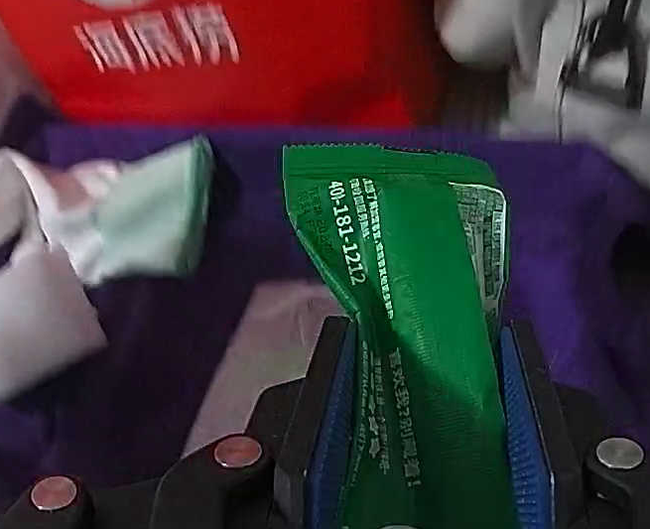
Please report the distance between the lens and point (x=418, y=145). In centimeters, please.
roughly 25.6 cm

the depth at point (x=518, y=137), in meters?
roughly 0.242 m

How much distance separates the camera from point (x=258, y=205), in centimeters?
roughly 30.0 cm

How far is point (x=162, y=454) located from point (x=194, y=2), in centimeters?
roughly 19.1 cm

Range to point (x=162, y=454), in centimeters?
roughly 24.7 cm

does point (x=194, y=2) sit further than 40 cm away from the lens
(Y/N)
N

